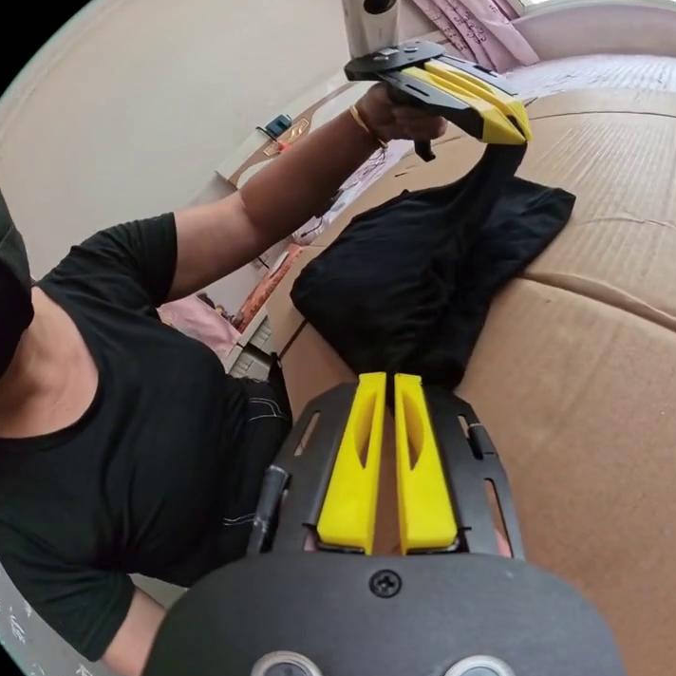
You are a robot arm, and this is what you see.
Question: Is the spot at <344, 369> more remote from the camera than the spot at <565, 336>?
Answer: Yes

Question: Depth estimate for the spot at <241, 282>, please. Measure in centimeters. Roughly is fine. Tell me briefly.
Answer: It's 211 cm away.

Question: How far off is the spot at <241, 282> from the spot at <235, 324> (centimeters)? Roughly is fine. Tell me briefly.
Answer: It's about 50 cm.

Question: How far does the spot at <319, 352> lie from the point of view of this shot (centimeters)? Roughly is fine. Tell me briefly.
Answer: That's 49 cm.

